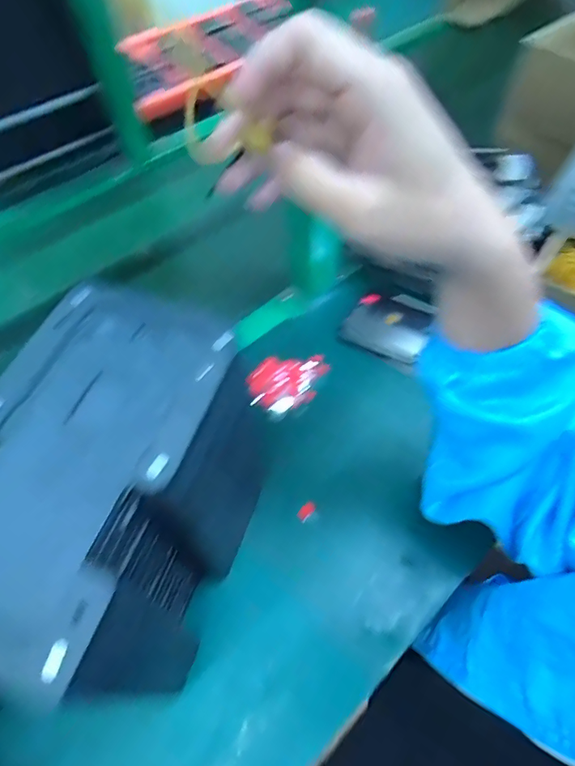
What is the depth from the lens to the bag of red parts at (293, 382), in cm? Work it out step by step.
Opposite edges: (247, 377), (324, 376)
True size parallel to the image plane ~ 8.1 cm
Apparent size = sqrt((324 - 247)**2 + (377 - 376)**2) = 77 px
Focal length ~ 470 px
Distance from the camera = focal length * true size / apparent size = 470 * 8.1 / 77 = 49.4 cm
